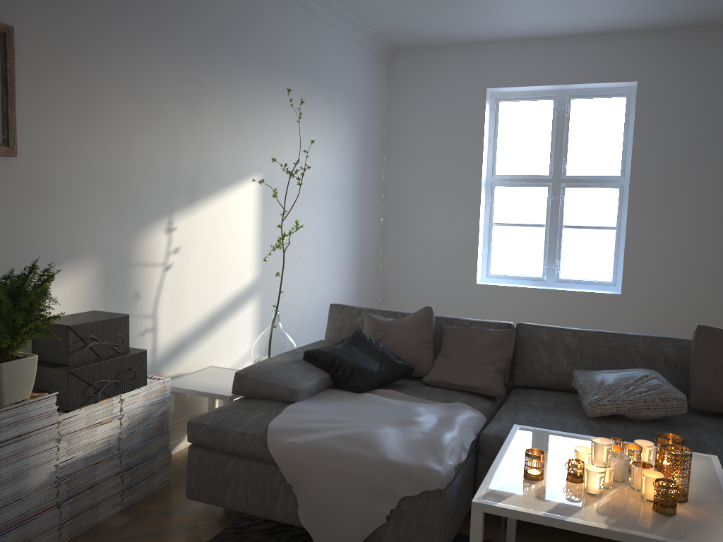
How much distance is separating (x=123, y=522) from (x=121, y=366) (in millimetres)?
627

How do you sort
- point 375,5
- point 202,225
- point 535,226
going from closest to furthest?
point 202,225 → point 375,5 → point 535,226

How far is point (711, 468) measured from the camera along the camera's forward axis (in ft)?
6.57

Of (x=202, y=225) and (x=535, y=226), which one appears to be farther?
(x=535, y=226)

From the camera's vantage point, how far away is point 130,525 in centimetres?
251

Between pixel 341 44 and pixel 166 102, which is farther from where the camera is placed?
pixel 341 44

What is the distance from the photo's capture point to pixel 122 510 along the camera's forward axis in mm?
2633

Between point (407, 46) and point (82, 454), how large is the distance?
176 inches

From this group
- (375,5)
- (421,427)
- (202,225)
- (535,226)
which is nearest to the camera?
(421,427)

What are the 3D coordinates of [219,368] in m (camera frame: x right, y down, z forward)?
(-0.77, 0.48, 3.42)

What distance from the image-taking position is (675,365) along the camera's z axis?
2955mm

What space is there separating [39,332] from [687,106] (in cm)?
478

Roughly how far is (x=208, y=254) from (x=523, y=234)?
10.5 feet

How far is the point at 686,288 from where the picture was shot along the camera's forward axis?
4971 millimetres

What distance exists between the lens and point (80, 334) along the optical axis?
244cm

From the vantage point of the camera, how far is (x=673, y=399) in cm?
257

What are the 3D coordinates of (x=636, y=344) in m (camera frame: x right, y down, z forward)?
(1.34, 0.31, 3.05)

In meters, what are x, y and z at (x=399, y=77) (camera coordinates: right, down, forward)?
(0.35, -1.86, 5.74)

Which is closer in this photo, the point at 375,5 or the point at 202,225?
the point at 202,225

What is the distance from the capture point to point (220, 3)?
11.2 feet

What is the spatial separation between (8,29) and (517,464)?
7.64 ft

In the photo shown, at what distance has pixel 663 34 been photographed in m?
4.89

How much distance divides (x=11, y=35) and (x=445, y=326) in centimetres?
233
